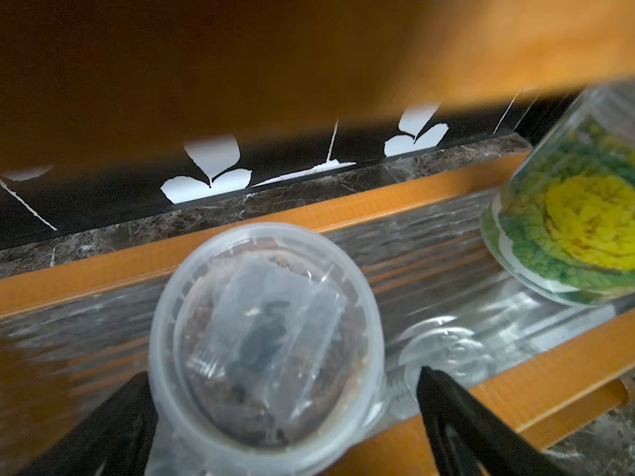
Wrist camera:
Query: Estimate the camera's range to the spot at (490, 422). Use cm.
Result: about 7.6 centimetres
Query: Which is further off, the spot at (260, 200) or the spot at (423, 118)?
Result: the spot at (423, 118)
Query: Any idea how far the spot at (260, 200) is from the spot at (591, 158)? Use cm.
Result: about 33.8 centimetres
Query: I'd like the distance from the camera to the spot at (591, 158). Use cm.
Result: about 13.3 centimetres
